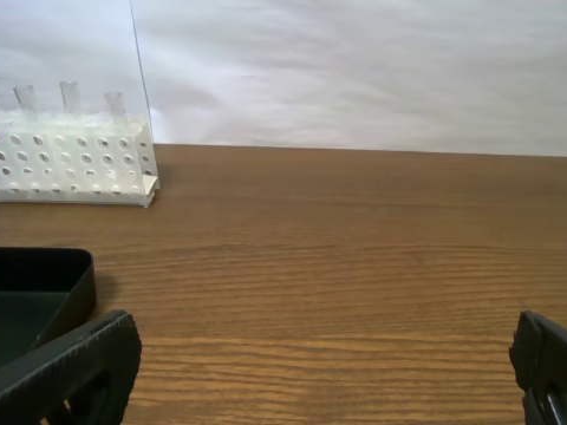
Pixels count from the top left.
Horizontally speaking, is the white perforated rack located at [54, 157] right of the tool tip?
No.
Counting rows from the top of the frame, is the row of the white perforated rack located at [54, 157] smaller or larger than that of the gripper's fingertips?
Smaller.
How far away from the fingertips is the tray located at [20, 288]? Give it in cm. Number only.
33.9
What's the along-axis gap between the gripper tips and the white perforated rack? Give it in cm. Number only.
28.7
